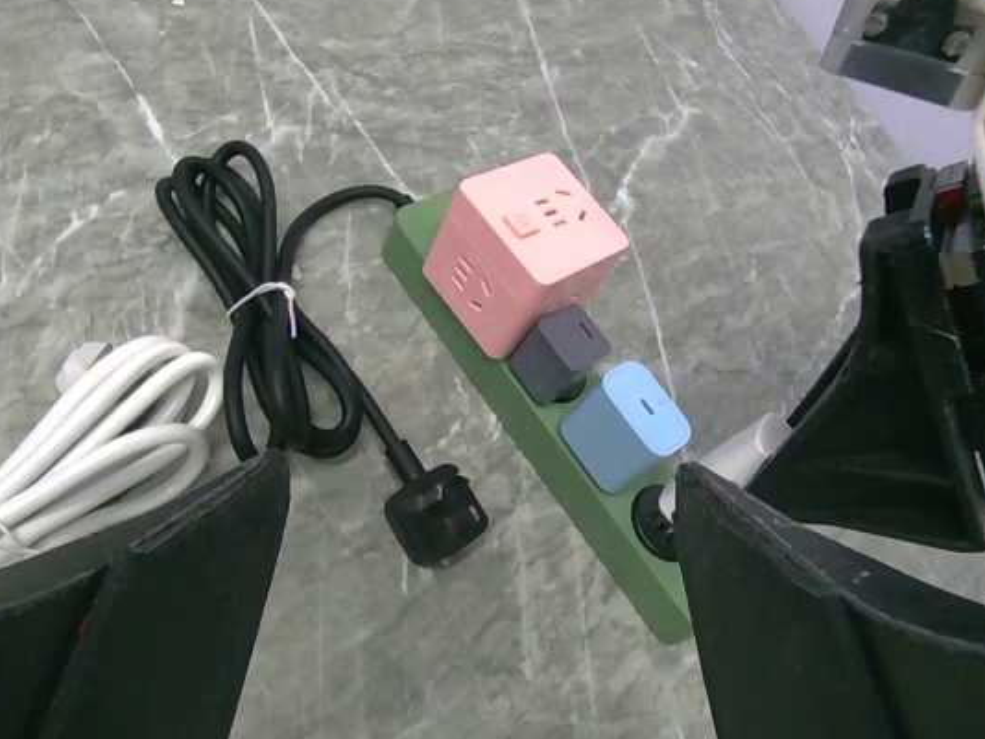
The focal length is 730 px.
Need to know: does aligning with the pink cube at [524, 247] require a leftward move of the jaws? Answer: Nope.
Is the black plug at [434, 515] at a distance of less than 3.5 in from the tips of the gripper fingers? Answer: Nope.
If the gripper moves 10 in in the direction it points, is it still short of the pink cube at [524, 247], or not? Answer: Nope.
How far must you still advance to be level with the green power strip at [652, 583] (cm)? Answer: 5.7 cm.
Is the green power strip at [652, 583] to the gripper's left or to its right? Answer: Right.
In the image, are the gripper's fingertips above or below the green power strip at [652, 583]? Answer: Above.
